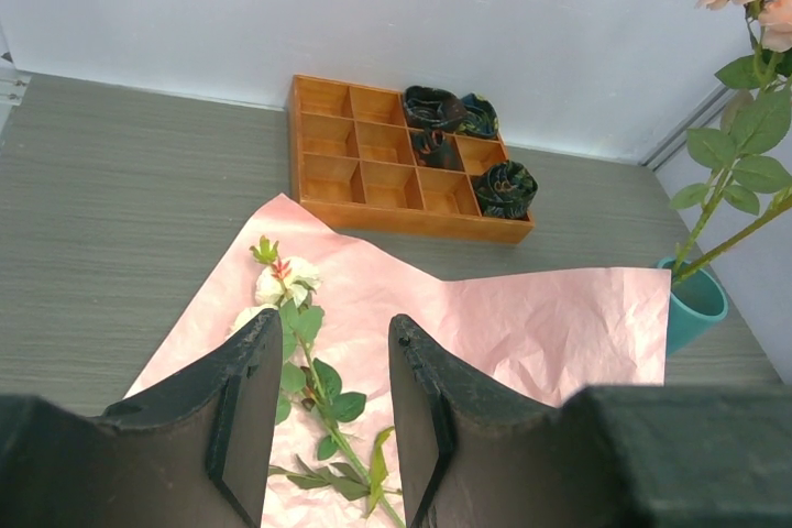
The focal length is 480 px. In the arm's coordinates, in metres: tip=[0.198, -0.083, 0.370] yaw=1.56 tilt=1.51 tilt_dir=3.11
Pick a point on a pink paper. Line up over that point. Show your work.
Pink paper: pixel (559, 330)
Where the gripper would land: (232, 512)
Offset right in the image ≈ 0.289 m
Offset up in the image ≈ 0.154 m
Image right, in the arm's axes = (cos(yaw), sin(yaw)) = (cos(1.56), sin(1.56)) = (0.011, 1.000)
Image up, in the arm's axes = (-sin(yaw), cos(yaw)) = (-1.000, 0.011)
Move = offset right × image right + offset up × image up = 0.289 × (0.011, 1.000) + 0.154 × (-1.000, 0.011) = (-0.151, 0.291) m
New position = tip + move = (0.198, -0.083) + (-0.151, 0.291) = (0.047, 0.208) m
Length of the move = √((-0.151)² + 0.291²) = 0.328 m
Already lined up (within 0.02 m)? 0.328 ≥ 0.02, so no
